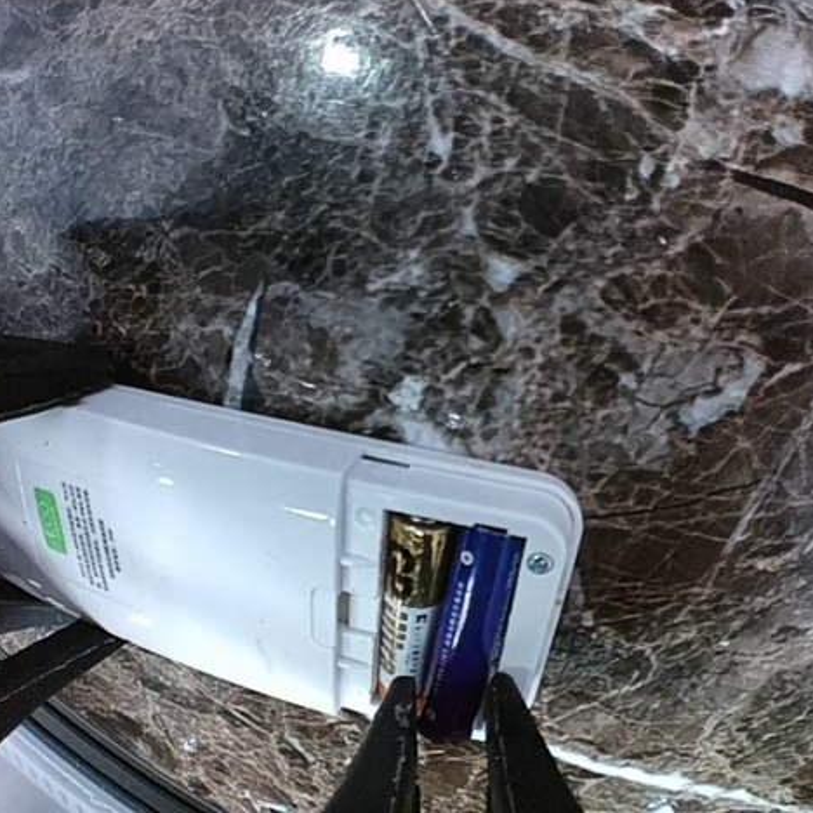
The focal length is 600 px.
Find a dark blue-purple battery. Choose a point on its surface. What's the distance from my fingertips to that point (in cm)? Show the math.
Where the fingertips would meet: pixel (451, 699), depth ≈ 9.4 cm
Dark blue-purple battery: pixel (487, 561), depth ≈ 8.5 cm
Ahead = object depth - fingertip depth = 8.5 - 9.4 = -0.9 cm
Right of the fingertips ≈ 0.5 cm
Down from the fingertips ≈ -2.8 cm
Total distance = √(ahead² + right² + down²) = √((-0.9)² + 0.5² + (-2.8)²) = 3.0 cm
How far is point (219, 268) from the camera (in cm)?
9.7
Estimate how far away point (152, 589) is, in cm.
10.0
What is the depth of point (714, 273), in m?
0.077
